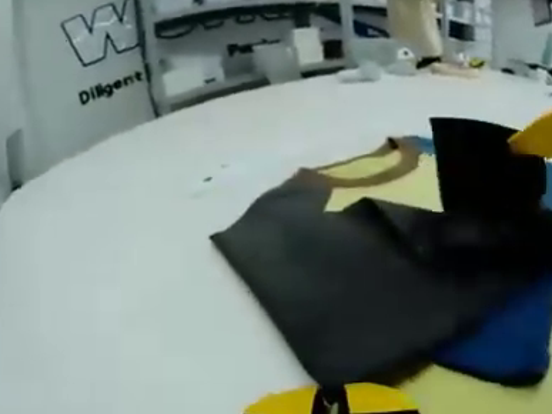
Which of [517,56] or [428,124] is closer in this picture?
[428,124]

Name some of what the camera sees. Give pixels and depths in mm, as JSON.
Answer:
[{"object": "white table", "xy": [90, 317], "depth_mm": 176}, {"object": "garment", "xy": [411, 267], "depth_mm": 157}]

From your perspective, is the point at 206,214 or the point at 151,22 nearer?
the point at 206,214

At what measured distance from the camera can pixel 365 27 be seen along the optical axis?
9.209 ft

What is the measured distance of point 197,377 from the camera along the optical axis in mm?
128

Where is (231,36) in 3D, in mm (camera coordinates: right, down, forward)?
(-436, -1494, 2345)

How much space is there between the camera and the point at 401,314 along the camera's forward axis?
0.129m

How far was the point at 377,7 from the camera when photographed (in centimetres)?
268.6

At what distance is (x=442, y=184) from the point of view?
0.589 feet

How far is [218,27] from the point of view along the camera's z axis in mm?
2256

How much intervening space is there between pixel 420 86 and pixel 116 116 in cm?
219.0

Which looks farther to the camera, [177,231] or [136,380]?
[177,231]

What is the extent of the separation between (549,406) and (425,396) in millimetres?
64

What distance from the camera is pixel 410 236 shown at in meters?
0.173

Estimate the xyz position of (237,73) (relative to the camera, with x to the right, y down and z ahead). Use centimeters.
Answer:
(-37.1, -118.0, 249.4)

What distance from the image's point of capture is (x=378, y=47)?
114.0 cm

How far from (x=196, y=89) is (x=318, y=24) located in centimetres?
158.5

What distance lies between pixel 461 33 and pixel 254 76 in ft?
9.997
